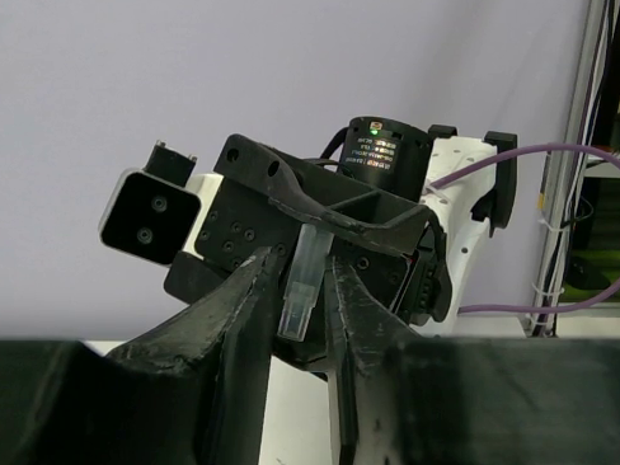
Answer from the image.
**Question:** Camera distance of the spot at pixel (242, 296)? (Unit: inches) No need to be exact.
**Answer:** About 4 inches.

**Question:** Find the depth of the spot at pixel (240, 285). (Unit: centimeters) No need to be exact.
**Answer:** About 12 centimeters.

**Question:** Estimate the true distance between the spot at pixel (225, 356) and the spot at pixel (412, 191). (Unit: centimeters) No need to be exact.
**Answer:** About 24 centimeters.

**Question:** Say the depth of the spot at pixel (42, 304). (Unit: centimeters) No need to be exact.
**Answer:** About 83 centimeters.

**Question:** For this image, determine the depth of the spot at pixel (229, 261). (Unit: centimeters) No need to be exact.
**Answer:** About 24 centimeters.

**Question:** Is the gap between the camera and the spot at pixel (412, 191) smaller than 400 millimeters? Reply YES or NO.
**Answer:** YES.

